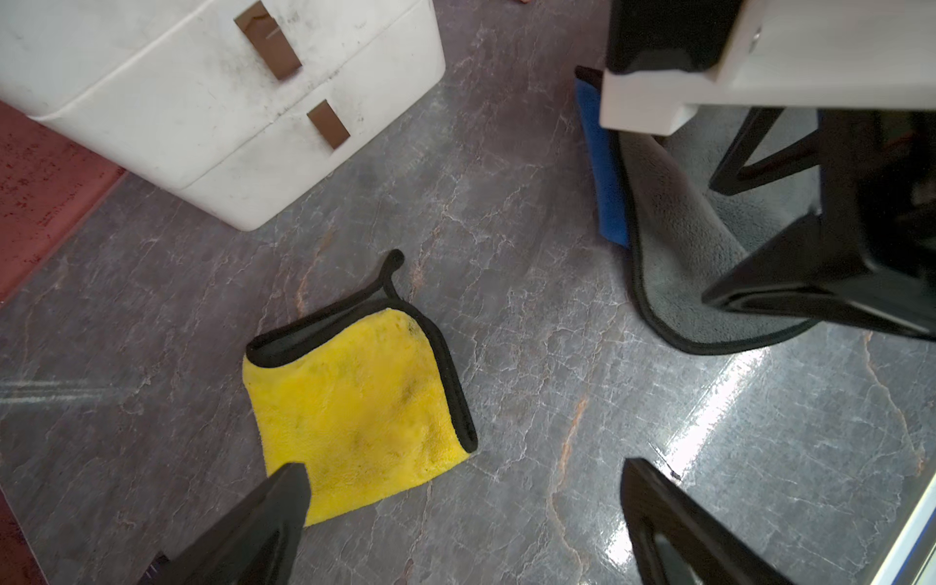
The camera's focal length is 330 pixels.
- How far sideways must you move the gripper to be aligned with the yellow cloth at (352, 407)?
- I'd say 8.9 cm to the left.
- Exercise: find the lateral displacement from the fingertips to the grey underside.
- 18.4 cm to the right.
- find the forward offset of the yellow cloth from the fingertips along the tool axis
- About 13.0 cm, forward only.
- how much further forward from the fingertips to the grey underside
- About 18.2 cm along the axis.
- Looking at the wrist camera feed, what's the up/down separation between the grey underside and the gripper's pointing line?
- I'd say 1.4 cm up.
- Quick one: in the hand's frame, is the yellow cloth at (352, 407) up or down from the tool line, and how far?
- Move 10.7 cm down.
